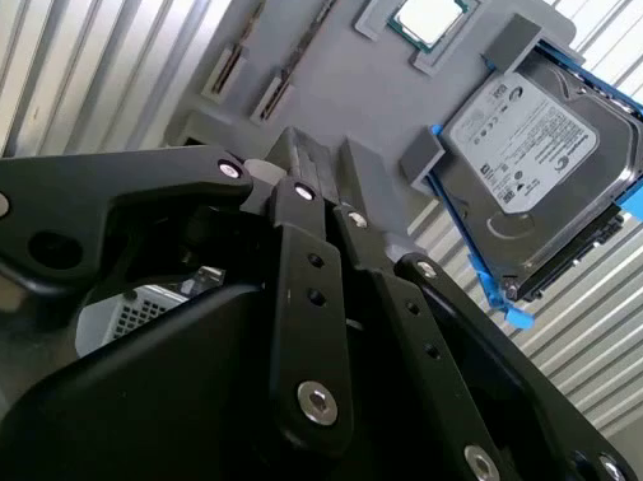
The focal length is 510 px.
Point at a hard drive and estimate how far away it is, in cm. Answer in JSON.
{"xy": [544, 150], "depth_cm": 26.5}
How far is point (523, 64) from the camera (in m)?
0.308
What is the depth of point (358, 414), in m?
0.074
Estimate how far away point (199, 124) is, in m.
0.341
